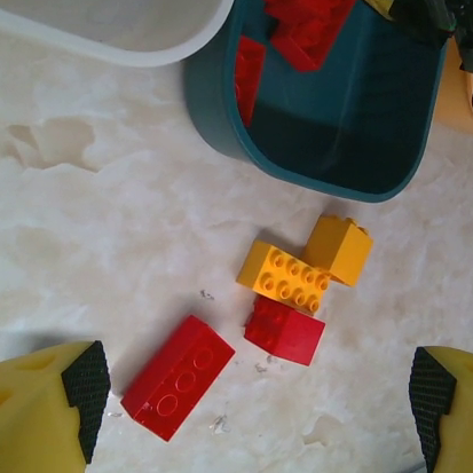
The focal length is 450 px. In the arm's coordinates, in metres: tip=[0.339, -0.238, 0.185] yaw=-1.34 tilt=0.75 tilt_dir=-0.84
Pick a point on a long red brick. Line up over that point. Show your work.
Long red brick: at (178, 378)
Where the gripper would land: (43, 237)
Offset right in the image ≈ 0.063 m
Offset up in the image ≈ -0.087 m
Image right, in the arm's axes = (cos(yaw), sin(yaw)) = (cos(-1.34), sin(-1.34)) = (0.229, -0.973)
Image up, in the arm's axes = (-sin(yaw), cos(yaw)) = (0.973, 0.229)
Move = offset right × image right + offset up × image up = 0.063 × (0.229, -0.973) + (-0.087) × (0.973, 0.229) = (-0.070, -0.081) m
Target = tip + move = (0.339, -0.238) + (-0.070, -0.081) = (0.269, -0.319) m
Length of the move = √((-0.070)² + (-0.081)²) = 0.107 m
Lined up before the move (within 0.02 m)? 0.107 ≥ 0.02, so no
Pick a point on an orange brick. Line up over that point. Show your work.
Orange brick: at (284, 277)
Where the gripper would land: (43, 237)
Offset right in the image ≈ 0.142 m
Offset up in the image ≈ -0.041 m
Image right, in the arm's axes = (cos(yaw), sin(yaw)) = (cos(-1.34), sin(-1.34)) = (0.229, -0.973)
Image up, in the arm's axes = (-sin(yaw), cos(yaw)) = (0.973, 0.229)
Move = offset right × image right + offset up × image up = 0.142 × (0.229, -0.973) + (-0.041) × (0.973, 0.229) = (-0.007, -0.148) m
Target = tip + move = (0.339, -0.238) + (-0.007, -0.148) = (0.332, -0.386) m
Length of the move = √((-0.007)² + (-0.148)²) = 0.148 m
Lined up before the move (within 0.02 m)? 0.148 ≥ 0.02, so no
